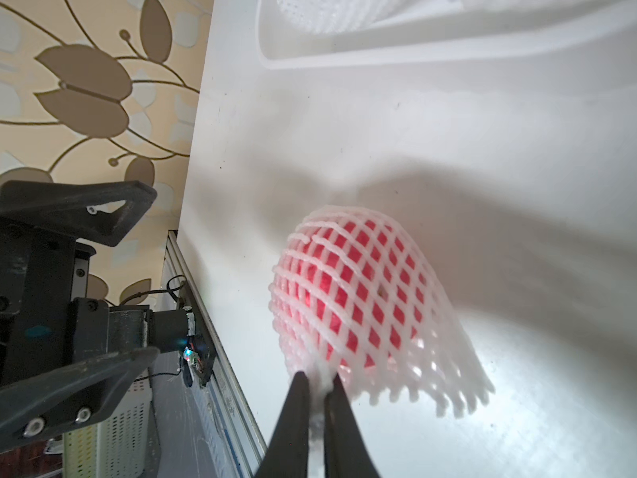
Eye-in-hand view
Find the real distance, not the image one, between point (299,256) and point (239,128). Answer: It comes to 0.288 metres.
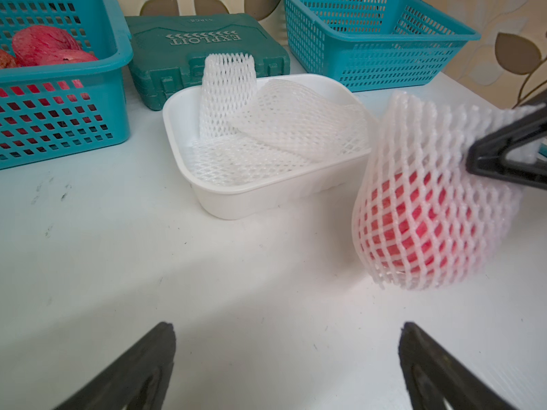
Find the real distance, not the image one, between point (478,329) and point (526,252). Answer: It comes to 0.141 metres.
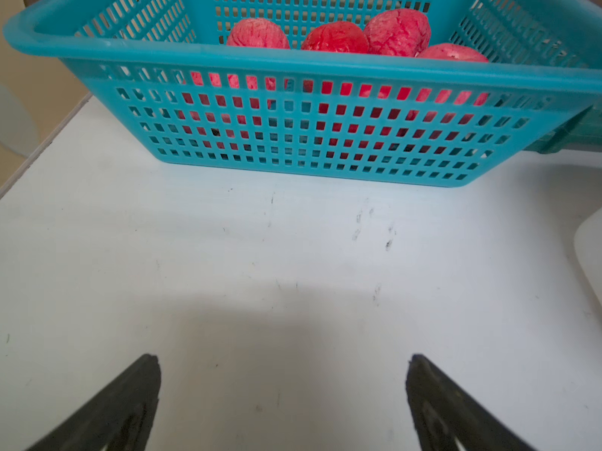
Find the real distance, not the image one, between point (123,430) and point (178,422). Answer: It comes to 0.065 metres.
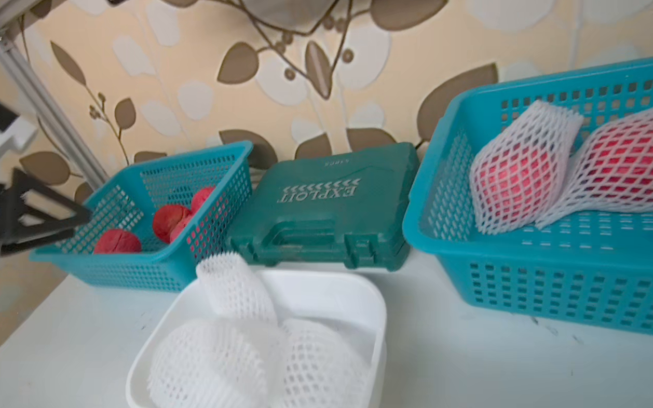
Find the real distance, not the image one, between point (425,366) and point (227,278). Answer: It comes to 0.201 metres.
